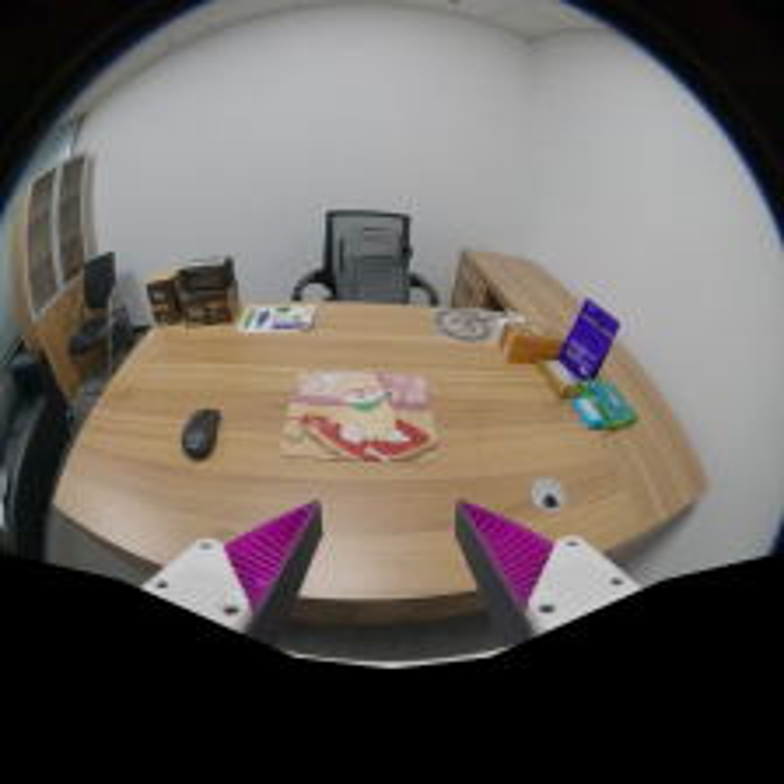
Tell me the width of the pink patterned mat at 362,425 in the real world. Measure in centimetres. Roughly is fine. About 25 centimetres.
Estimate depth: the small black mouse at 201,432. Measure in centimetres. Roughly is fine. About 42 centimetres.
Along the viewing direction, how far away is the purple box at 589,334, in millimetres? About 647 millimetres.
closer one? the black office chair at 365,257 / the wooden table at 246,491 The wooden table.
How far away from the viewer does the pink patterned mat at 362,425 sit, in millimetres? About 516 millimetres.
